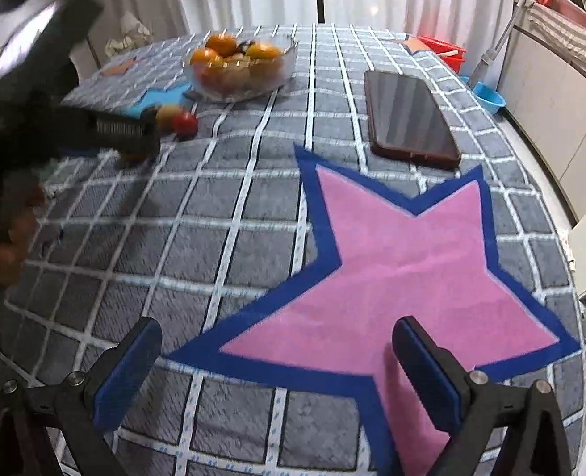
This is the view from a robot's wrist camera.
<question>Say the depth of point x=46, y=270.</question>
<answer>~145 mm</answer>
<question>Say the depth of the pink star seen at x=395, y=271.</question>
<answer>~139 mm</answer>
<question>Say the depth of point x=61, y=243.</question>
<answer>~160 mm</answer>
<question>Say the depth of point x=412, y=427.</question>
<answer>~93 mm</answer>
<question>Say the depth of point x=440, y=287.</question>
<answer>~131 mm</answer>
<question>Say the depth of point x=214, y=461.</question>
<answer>~87 mm</answer>
